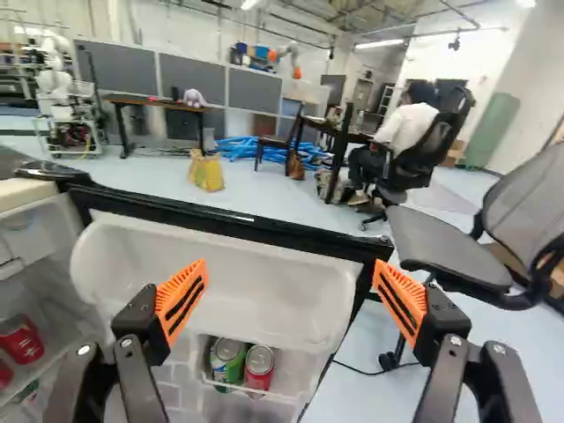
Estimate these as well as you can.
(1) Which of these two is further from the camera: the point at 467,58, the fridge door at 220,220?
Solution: The point at 467,58
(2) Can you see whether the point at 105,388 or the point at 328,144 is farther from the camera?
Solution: The point at 328,144
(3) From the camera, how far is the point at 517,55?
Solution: 4.06 m
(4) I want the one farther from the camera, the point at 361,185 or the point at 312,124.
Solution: The point at 312,124
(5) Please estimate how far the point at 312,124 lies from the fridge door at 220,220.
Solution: 2.61 m
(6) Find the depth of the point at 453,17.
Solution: 4.63 m
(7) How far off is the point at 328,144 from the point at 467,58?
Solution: 4.12 m
